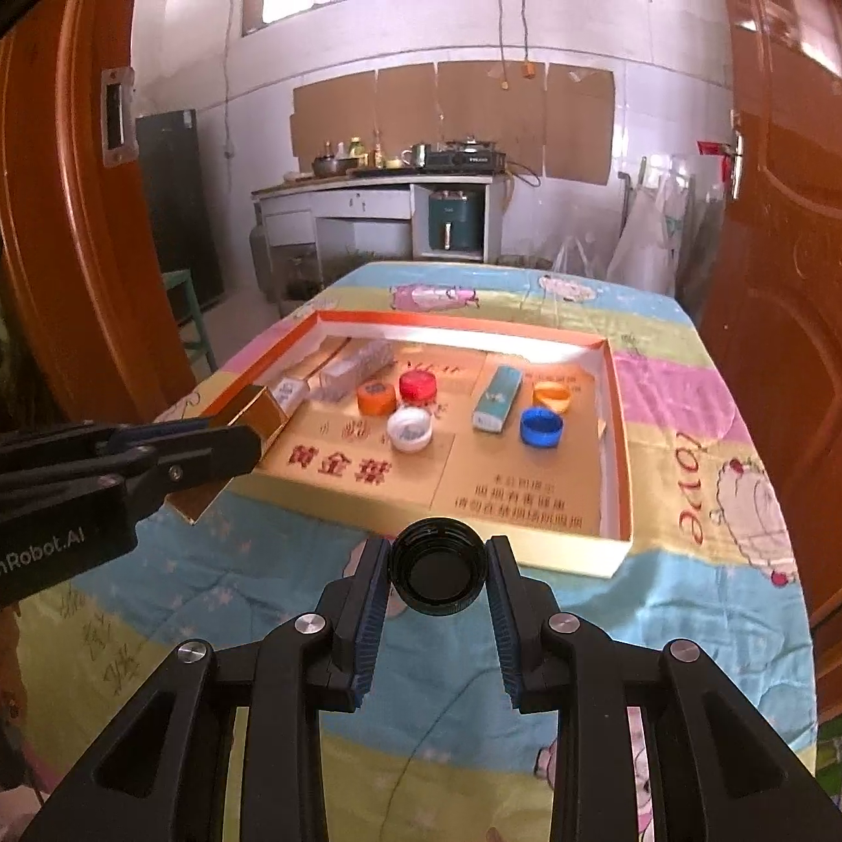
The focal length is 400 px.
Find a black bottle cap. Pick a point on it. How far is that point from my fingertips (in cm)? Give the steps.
Where the fingertips would meet: pixel (444, 554), depth ≈ 12.9 cm
Black bottle cap: pixel (439, 570), depth ≈ 12.3 cm
Forward = object depth − fingertip depth = 12.3 − 12.9 = -0.6 cm
Right of the fingertips ≈ -0.2 cm
Down from the fingertips ≈ 0.4 cm
Total distance = √(forward² + right² + down²) = √((-0.6)² + (-0.2)² + 0.4²) = 0.7 cm
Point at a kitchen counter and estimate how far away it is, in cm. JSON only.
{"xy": [384, 195], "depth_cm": 147.3}
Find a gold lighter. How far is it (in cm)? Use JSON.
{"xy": [241, 416], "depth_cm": 14.0}
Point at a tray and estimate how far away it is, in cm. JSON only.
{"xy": [578, 557], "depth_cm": 19.0}
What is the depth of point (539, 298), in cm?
49.9
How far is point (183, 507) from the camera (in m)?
0.124
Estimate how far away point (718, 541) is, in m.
0.209
